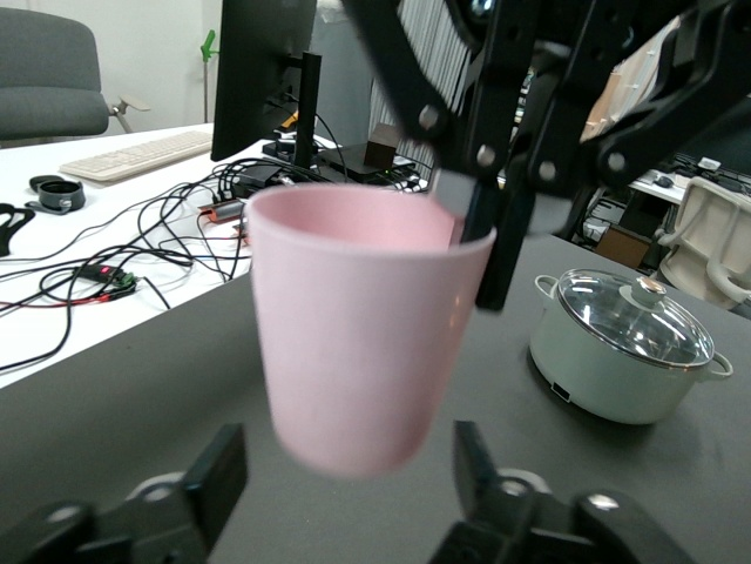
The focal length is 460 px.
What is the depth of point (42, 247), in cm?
75.8
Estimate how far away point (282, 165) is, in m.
0.97
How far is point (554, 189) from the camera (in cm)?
15.2
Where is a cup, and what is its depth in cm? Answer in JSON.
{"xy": [358, 341], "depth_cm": 13.5}
